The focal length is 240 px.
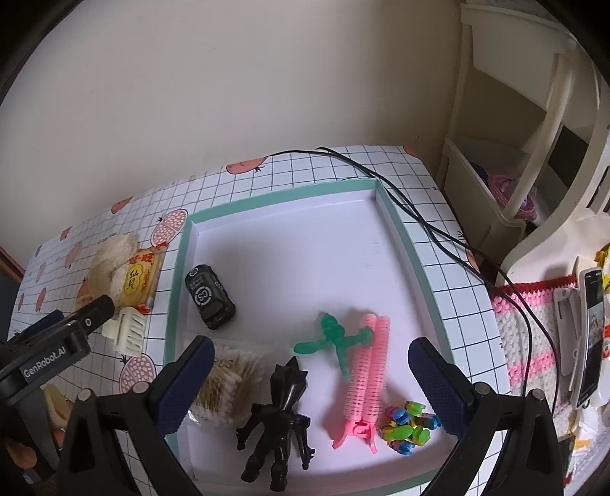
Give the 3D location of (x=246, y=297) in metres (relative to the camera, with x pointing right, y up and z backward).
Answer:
(-0.057, -0.031, -0.220)

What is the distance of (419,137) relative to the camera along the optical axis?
13.82 inches

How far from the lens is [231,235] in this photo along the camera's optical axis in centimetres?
26.3

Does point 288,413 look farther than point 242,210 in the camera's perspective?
No

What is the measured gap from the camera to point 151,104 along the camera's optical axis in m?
0.263

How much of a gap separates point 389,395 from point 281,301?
0.125 m

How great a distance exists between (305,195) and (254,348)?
0.558 ft

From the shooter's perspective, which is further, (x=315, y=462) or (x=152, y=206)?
(x=152, y=206)

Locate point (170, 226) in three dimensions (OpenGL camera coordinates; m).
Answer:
(-0.196, 0.055, -0.296)

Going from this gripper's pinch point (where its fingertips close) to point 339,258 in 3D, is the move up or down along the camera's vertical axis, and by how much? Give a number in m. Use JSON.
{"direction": "up", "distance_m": 0.043}

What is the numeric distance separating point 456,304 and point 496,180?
0.276m

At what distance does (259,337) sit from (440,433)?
180 millimetres

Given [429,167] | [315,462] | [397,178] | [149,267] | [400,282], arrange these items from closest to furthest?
1. [315,462]
2. [400,282]
3. [149,267]
4. [397,178]
5. [429,167]

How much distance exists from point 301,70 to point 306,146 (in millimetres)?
140

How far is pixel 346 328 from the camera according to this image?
0.635 ft

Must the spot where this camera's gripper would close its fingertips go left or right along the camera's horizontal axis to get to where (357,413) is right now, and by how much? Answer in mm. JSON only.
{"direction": "right", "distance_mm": 34}

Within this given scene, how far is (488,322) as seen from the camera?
17.5 centimetres

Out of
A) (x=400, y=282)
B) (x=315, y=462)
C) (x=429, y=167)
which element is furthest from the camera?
(x=429, y=167)

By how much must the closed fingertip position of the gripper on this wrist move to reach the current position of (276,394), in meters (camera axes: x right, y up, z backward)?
(-0.022, -0.055, -0.019)

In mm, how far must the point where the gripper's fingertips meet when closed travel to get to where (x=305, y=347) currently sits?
60

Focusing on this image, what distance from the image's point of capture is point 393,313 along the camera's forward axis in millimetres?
195

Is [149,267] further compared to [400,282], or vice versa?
[149,267]

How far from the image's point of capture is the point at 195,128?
1.056 ft

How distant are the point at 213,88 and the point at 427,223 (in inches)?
14.32

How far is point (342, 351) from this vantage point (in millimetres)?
167

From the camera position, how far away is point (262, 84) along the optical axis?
0.276 metres

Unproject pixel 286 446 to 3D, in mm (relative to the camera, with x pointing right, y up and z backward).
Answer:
(-15, -131, -133)
